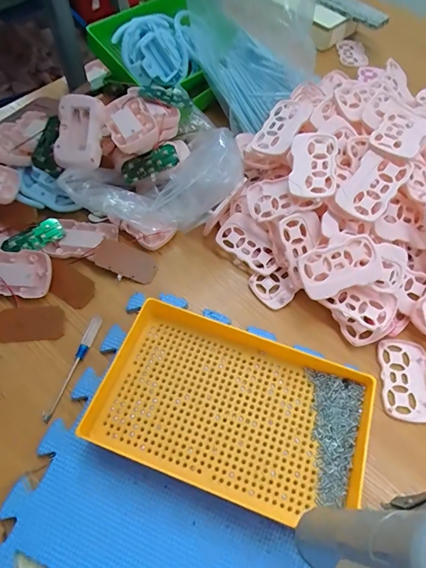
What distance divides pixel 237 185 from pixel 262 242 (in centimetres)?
7.7

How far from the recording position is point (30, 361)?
39.8 centimetres

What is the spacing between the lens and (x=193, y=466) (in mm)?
329

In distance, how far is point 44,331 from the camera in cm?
40.7

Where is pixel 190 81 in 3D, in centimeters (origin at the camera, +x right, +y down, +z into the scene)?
(-3.6, -32.6, 58.5)

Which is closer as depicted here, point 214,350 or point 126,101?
point 214,350

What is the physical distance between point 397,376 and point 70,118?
476 mm

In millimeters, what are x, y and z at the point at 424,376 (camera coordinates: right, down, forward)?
(234, 103, 402)

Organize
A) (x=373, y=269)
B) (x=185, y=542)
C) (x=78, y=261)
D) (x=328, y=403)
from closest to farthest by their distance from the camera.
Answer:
(x=185, y=542) → (x=328, y=403) → (x=373, y=269) → (x=78, y=261)

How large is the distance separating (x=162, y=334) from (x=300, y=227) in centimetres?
20.4

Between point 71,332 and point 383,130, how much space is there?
43.0cm

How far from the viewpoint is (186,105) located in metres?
0.503

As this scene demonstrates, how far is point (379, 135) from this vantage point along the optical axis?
423mm

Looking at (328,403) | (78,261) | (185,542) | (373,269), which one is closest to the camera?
(185,542)

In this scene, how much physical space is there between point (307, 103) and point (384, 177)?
15.6 cm

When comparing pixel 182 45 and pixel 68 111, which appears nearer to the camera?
pixel 68 111

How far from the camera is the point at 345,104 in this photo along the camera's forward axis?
46.5cm

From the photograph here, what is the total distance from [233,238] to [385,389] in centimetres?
24.4

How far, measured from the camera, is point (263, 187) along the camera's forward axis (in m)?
0.452

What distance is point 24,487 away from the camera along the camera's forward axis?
0.327m

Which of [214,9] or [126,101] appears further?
[214,9]

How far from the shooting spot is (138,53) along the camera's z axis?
542 millimetres

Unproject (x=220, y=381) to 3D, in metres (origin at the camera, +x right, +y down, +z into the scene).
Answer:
(0.007, 0.099, 0.371)
